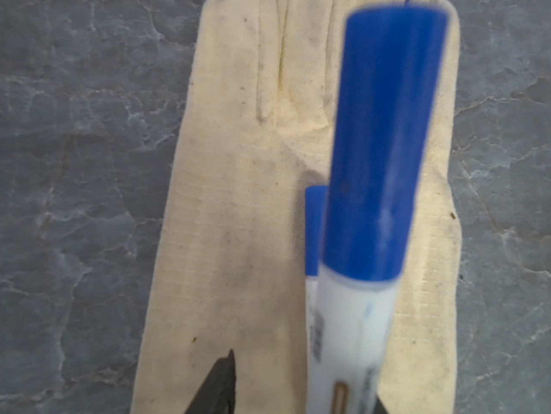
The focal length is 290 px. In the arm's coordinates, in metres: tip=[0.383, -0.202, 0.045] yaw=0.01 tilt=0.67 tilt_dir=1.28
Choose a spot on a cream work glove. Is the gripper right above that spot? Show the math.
Cream work glove: pixel (241, 225)
Spot straight below the gripper: (263, 355)
Offset right in the picture ≈ -0.010 m
Offset up in the picture ≈ 0.049 m
Picture right, in the arm's axes = (cos(yaw), sin(yaw)) = (cos(0.01), sin(0.01)) = (1.000, 0.010)
Picture up, in the arm's axes = (-sin(yaw), cos(yaw)) = (-0.010, 1.000)
Move = offset right · picture right + offset up · picture up = -0.010 · (1.000, 0.010) + 0.049 · (-0.010, 1.000) = (-0.010, 0.049) m
Goal = tip + move = (0.383, -0.202) + (-0.010, 0.049) = (0.373, -0.153) m
Distance to move = √((-0.010)² + 0.049²) = 0.050 m
Lined up (within 0.02 m)? 0.050 ≥ 0.02, so no
